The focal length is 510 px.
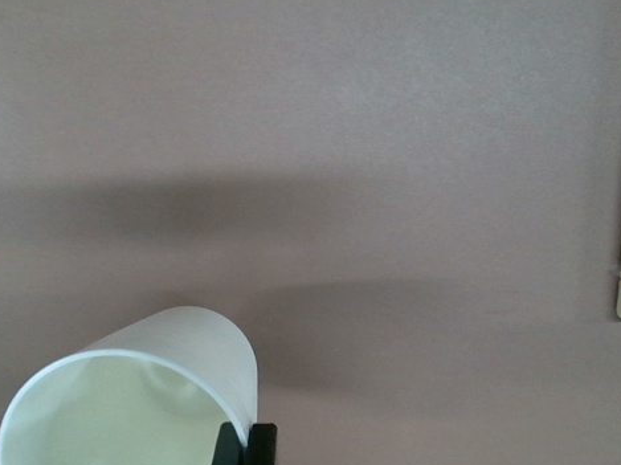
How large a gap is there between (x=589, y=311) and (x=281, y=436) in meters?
0.171

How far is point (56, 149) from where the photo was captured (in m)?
0.247

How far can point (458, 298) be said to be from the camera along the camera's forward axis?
0.259 metres

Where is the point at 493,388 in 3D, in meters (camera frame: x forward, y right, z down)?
(0.267, 0.095, 0.082)

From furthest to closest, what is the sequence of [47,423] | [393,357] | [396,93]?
[393,357] > [396,93] > [47,423]

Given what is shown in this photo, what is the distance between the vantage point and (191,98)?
0.798 feet

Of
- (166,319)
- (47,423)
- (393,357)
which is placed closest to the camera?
(47,423)

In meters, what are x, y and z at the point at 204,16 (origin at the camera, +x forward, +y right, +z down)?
(0.237, -0.049, -0.099)

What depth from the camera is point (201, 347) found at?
17.7 centimetres

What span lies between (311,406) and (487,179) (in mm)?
145

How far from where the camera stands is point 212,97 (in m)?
0.243

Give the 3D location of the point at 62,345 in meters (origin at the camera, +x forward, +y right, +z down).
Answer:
(0.264, -0.133, 0.060)

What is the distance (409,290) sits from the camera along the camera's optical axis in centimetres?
25.9

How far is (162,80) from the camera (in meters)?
0.242

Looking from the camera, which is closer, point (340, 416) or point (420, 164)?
point (420, 164)

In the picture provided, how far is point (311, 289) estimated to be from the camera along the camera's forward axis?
259mm

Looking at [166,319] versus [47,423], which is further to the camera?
[166,319]

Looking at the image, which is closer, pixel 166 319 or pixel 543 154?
pixel 166 319

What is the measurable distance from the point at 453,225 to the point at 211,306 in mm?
127

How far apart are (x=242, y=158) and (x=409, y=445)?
175mm

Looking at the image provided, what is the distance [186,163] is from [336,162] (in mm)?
73

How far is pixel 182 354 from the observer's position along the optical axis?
0.520 ft

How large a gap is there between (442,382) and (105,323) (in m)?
0.180
